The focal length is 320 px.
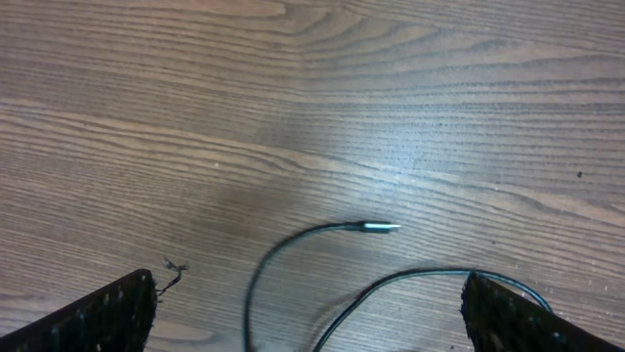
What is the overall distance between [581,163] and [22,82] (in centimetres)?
48.2

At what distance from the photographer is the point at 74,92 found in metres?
0.277

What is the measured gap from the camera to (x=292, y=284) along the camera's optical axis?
0.866 feet

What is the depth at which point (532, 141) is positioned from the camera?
0.846 feet

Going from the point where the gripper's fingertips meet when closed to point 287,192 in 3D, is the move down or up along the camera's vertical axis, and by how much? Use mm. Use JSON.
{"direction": "up", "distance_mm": 21}

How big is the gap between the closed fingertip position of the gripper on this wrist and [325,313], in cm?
18.5

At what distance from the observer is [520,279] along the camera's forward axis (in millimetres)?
256

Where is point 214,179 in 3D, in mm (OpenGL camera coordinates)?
(-84, -2, -269)

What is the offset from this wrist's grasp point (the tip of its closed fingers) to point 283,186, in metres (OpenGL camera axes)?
(-0.024, 0.026, -0.171)

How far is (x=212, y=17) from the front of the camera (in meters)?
0.273

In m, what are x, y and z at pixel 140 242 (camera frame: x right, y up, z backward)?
(-0.149, -0.057, -0.271)

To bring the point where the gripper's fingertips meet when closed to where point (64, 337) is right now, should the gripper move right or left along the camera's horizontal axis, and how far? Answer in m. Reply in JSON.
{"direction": "left", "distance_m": 0.048}

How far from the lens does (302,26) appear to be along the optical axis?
26.9 centimetres

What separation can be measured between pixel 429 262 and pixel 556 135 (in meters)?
0.147

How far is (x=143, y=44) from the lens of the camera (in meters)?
0.275

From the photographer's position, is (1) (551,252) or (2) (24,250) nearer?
(1) (551,252)

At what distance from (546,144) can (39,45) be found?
1.456ft

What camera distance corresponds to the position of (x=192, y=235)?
269 millimetres

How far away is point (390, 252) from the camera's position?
26.1cm

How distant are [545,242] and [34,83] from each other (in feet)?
1.500

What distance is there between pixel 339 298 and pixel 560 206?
19.5 centimetres

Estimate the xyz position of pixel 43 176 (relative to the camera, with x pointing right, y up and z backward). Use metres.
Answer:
(-0.238, 0.000, -0.277)

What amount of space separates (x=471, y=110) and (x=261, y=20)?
0.631 feet

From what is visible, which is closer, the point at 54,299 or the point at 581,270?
the point at 581,270
